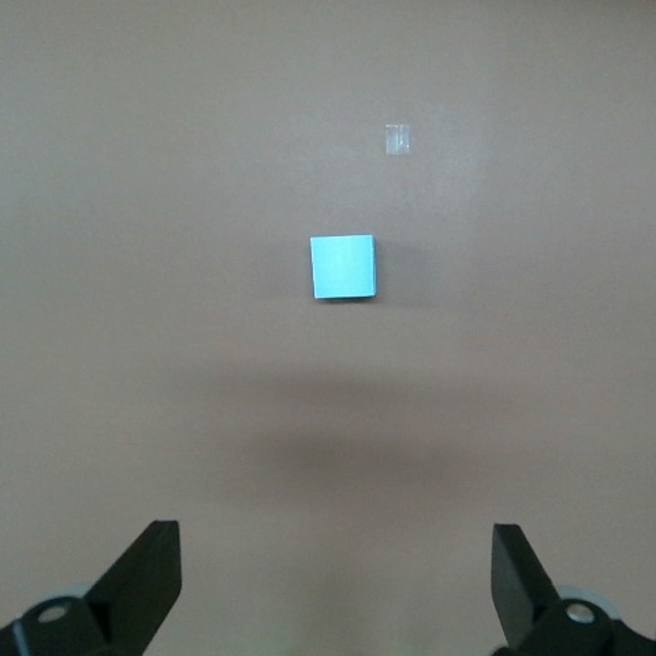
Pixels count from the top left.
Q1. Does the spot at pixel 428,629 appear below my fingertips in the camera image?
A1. Yes.

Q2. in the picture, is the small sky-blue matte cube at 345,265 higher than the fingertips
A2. Yes.

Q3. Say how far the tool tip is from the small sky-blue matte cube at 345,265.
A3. Roughly 15.4 inches.

